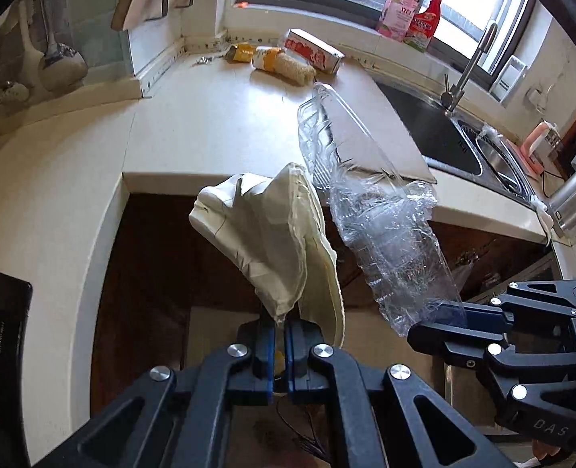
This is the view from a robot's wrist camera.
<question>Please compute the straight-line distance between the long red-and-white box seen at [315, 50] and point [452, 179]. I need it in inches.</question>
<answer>14.9</answer>
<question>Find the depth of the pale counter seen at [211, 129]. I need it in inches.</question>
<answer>11.9</answer>
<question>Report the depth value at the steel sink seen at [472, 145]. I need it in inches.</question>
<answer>20.8</answer>
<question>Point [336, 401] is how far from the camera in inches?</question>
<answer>2.2</answer>
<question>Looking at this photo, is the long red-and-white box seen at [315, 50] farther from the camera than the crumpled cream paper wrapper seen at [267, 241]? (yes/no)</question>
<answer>Yes.</answer>
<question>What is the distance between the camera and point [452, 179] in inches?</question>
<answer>14.3</answer>
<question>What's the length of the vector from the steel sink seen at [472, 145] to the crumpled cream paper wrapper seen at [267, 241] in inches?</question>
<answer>28.7</answer>
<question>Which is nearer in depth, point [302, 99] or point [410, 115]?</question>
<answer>point [302, 99]</answer>
